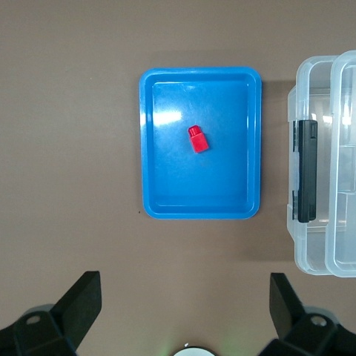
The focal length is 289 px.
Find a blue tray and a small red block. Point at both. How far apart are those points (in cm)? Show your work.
Blue tray: pixel (150, 148), depth ≈ 65.2 cm
Small red block: pixel (199, 139), depth ≈ 62.9 cm
Offset across the image ≈ 11.3 cm
Depth offset = 65.2 - 62.9 = 2.3 cm
Total distance = √(offset across the image² + depth offset²) = √(11.3² + 2.3²) = 11.5 cm
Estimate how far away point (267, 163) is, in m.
0.66
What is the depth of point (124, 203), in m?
0.68
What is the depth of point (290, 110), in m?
0.62
